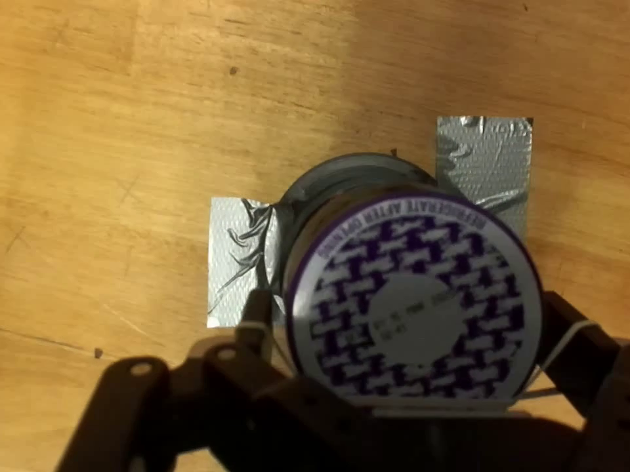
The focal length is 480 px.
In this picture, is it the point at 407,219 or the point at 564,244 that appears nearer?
the point at 407,219

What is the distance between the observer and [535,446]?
0.293 ft

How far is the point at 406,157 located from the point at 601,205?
4.12 inches

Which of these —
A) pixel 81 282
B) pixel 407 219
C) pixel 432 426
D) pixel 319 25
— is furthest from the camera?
pixel 81 282

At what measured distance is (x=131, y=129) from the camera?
0.25 meters

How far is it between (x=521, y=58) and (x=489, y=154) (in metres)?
0.05

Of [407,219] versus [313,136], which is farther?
[313,136]

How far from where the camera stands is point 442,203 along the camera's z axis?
13.1cm

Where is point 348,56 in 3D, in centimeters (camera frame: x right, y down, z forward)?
(1.7, -9.2, 24.6)

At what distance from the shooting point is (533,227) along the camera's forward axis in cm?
25.5

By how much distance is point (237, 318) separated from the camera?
26.4 centimetres

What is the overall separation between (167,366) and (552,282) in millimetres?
218

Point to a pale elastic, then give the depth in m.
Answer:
(567,335), 0.136 m

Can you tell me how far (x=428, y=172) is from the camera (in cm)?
25.3

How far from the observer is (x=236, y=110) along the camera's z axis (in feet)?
0.82

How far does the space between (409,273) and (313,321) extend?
0.099ft

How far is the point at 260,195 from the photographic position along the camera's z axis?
0.26 m

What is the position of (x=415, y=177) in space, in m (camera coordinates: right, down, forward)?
(0.051, -0.029, 0.244)
